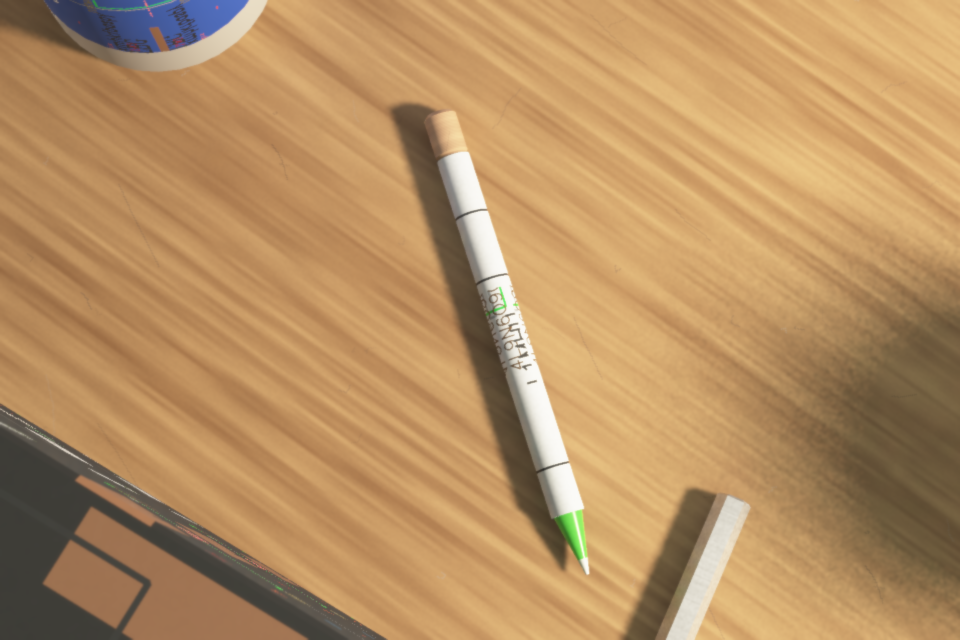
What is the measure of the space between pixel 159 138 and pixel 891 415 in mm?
177

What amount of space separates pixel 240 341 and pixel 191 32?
0.07 metres

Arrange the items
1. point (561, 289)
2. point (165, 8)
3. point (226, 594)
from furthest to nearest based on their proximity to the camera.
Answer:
point (561, 289)
point (165, 8)
point (226, 594)

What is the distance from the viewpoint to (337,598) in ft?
1.52

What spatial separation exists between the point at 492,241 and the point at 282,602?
237 mm

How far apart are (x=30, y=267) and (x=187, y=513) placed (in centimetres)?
6.7

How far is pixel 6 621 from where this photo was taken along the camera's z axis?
9.39 inches

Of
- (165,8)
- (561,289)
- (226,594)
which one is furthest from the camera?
(561,289)

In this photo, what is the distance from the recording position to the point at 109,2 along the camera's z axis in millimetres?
433

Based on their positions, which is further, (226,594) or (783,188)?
(783,188)

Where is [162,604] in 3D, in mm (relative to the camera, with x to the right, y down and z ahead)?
(-36, 32, 239)

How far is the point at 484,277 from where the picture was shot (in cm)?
46.8

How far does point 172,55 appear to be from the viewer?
47.2 centimetres

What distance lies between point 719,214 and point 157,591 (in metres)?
0.26

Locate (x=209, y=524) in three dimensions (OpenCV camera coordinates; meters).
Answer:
(-0.060, 0.045, 0.466)

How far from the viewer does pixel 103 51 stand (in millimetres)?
475

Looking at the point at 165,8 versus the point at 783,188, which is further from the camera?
the point at 783,188

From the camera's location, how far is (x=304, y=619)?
23.9 cm

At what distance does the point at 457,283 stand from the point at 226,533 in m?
0.08

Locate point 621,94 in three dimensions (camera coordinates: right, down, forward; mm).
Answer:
(32, -52, 483)

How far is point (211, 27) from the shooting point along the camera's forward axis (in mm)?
465

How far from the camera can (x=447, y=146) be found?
47.3 cm
